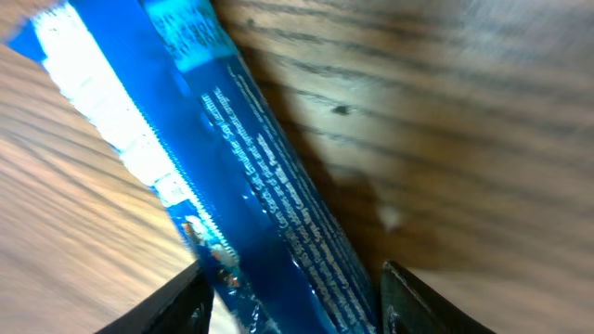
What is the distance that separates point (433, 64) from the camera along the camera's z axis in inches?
3.20

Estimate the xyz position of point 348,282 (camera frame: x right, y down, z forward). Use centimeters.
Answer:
(1.5, 3.2, 8.2)

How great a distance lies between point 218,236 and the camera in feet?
0.234

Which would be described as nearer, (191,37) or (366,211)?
(191,37)

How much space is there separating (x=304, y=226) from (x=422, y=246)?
4.4 centimetres

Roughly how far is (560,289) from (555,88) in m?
0.060

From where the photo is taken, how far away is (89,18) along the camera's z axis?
2.61 inches

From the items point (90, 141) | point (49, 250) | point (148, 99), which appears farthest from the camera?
point (49, 250)

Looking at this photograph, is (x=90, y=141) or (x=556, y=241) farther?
(x=90, y=141)

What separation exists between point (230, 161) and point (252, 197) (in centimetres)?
1.0

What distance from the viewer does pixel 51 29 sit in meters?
0.068

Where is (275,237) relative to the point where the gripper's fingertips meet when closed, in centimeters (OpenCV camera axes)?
(-0.5, -1.7, -2.0)

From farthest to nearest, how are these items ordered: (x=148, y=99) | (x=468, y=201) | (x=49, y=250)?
(x=49, y=250), (x=468, y=201), (x=148, y=99)

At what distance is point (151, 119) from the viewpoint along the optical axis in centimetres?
6.8

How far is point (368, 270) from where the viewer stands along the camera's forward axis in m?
0.105

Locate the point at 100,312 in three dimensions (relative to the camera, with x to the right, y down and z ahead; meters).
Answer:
(-0.103, 0.078, 0.158)

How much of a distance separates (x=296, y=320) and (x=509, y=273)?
0.223 feet

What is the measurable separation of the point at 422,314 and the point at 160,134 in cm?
7.0

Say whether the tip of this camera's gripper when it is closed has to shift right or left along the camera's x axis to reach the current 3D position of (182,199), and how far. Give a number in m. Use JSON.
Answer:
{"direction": "left", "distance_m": 0.026}

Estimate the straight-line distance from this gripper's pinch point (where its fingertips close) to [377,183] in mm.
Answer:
40

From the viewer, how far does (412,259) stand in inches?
3.91

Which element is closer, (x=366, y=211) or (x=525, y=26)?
(x=525, y=26)

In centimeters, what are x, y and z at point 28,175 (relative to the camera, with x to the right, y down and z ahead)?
(-12.8, 0.5, 14.3)

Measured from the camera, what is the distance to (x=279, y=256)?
7.5 cm

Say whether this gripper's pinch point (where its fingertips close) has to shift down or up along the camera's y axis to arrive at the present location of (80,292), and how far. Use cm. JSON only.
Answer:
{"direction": "down", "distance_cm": 3.3}

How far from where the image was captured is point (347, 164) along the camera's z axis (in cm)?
9.6

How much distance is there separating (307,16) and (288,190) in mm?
51
